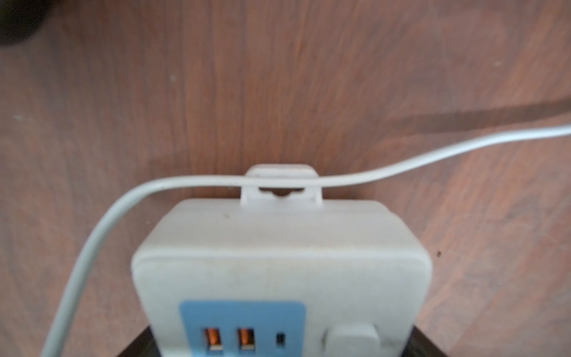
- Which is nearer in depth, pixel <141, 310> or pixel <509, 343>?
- pixel <141, 310>
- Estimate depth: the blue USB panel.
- 6.2 centimetres
